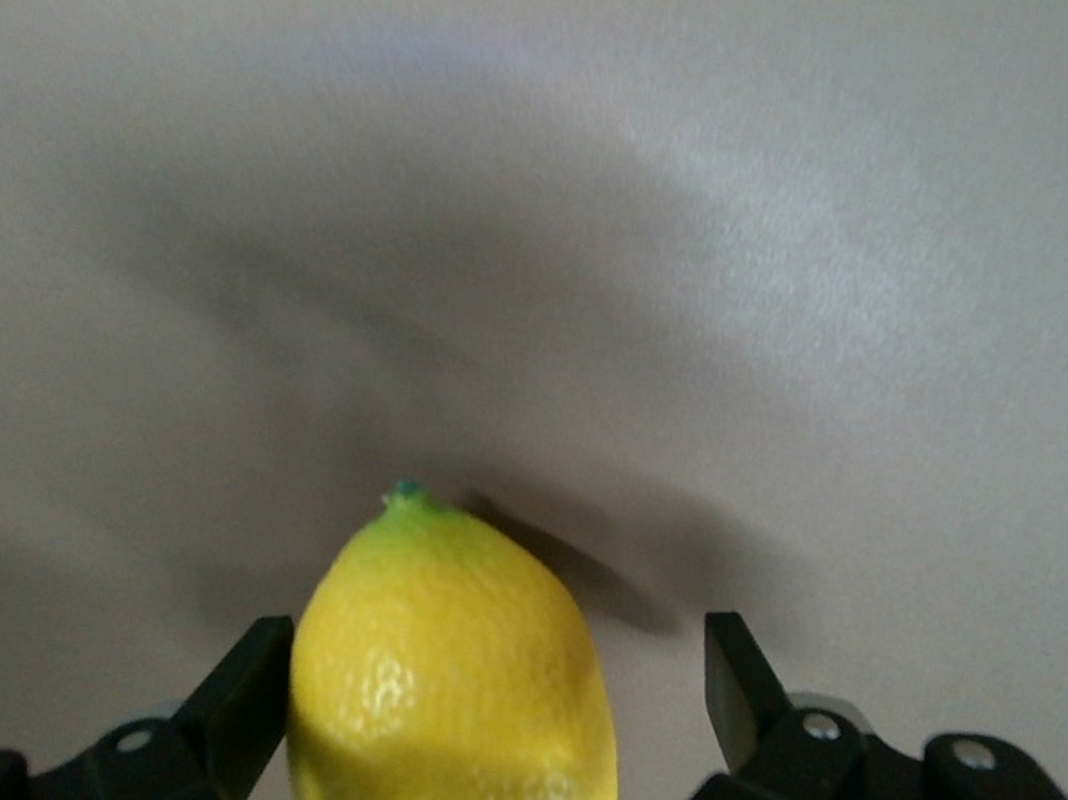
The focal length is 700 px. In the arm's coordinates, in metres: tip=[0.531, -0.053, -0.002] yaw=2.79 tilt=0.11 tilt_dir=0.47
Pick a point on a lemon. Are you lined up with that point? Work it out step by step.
Lemon: at (451, 674)
Going straight down, the gripper lands at: (502, 623)
Error right in the picture ≈ -0.002 m
Error up in the picture ≈ 0.020 m (as if seen from straight overhead; perspective puts the point's pixel below the landing spot)
Picture right, in the arm's axes = (cos(yaw), sin(yaw)) = (cos(2.79), sin(2.79)) = (-0.939, 0.344)
Picture up, in the arm's axes = (-sin(yaw), cos(yaw)) = (-0.344, -0.939)
Move = error right · picture right + error up · picture up = -0.002 · (-0.939, 0.344) + 0.020 · (-0.344, -0.939) = (-0.005, -0.019) m
New position = tip + move = (0.531, -0.053) + (-0.005, -0.019) = (0.526, -0.072) m
Distance to move = √((-0.005)² + (-0.019)²) = 0.01965 m
Lined up (within 0.02 m)? 0.01965 < 0.02, so yes
